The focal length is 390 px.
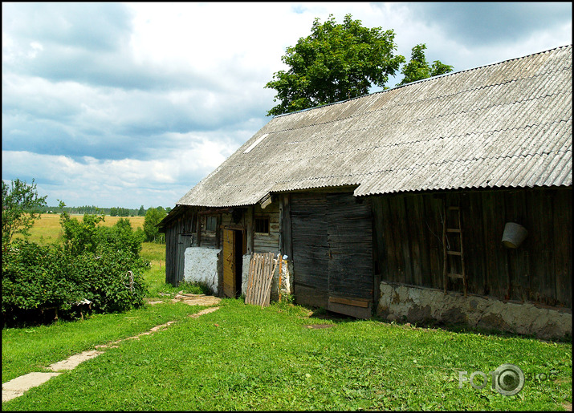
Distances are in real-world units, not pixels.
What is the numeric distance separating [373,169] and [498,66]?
4.68 meters

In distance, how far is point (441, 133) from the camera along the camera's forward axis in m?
8.81

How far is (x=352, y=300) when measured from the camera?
903cm

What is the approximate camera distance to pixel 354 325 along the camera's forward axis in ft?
25.9

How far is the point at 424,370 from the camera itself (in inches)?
200

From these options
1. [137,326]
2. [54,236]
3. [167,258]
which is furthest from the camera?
[54,236]

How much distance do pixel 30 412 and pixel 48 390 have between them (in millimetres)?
776

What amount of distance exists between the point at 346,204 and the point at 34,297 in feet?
25.8

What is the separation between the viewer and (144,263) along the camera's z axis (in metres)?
13.2

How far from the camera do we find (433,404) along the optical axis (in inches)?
167

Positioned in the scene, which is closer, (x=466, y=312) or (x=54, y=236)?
(x=466, y=312)

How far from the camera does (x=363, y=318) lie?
8.77 m

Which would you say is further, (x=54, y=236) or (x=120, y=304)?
(x=54, y=236)

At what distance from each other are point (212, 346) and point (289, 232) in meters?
4.66

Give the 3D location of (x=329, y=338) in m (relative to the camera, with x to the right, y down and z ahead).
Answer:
(0.75, 2.34, 6.88)

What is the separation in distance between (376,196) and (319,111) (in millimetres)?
7998

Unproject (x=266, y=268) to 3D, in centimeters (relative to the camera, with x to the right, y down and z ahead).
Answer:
(-59, 175, 1098)

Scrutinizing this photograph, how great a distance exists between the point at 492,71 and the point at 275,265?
301 inches

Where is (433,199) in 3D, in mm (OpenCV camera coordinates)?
(2889, -142, 7621)

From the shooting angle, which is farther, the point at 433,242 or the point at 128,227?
the point at 128,227

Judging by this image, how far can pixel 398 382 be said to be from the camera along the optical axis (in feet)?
15.7

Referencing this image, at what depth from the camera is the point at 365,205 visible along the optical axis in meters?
8.82

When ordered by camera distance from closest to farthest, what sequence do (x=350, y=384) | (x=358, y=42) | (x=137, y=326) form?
1. (x=350, y=384)
2. (x=137, y=326)
3. (x=358, y=42)
